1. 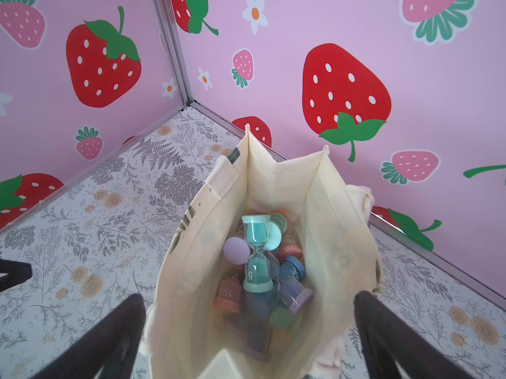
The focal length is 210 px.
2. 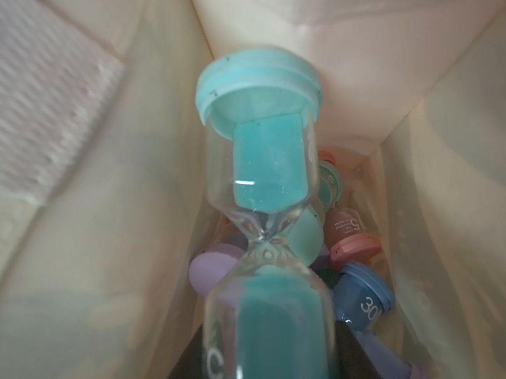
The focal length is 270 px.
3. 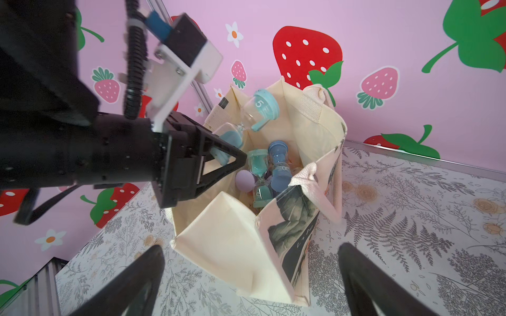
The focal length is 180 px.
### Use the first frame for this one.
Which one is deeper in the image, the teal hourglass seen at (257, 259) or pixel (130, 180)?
pixel (130, 180)

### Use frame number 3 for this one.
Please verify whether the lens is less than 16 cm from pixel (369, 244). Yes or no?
no

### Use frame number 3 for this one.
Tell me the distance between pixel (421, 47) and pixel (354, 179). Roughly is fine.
around 26 cm

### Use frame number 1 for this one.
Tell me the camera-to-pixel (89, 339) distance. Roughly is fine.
around 7 cm

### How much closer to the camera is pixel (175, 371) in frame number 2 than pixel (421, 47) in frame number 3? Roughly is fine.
23 cm

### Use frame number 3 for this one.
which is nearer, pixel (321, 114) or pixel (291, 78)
pixel (321, 114)

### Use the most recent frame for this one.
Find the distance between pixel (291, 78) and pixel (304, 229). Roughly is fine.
around 39 cm

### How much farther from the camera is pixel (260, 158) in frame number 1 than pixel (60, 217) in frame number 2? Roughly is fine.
20 cm

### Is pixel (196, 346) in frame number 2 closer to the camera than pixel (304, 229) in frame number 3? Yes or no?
yes

